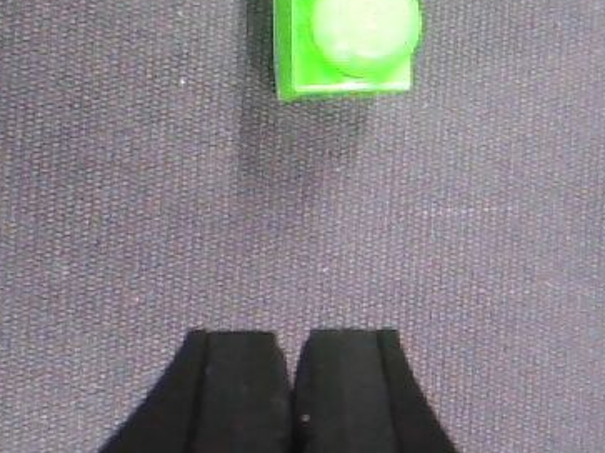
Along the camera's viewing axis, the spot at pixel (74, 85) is 23.5 centimetres out.
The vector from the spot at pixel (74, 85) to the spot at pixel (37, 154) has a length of 2.2 centimetres.
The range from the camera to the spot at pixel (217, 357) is 10.0 centimetres.
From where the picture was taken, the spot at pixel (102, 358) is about 24.3 centimetres away.
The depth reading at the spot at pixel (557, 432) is 27.0 centimetres.
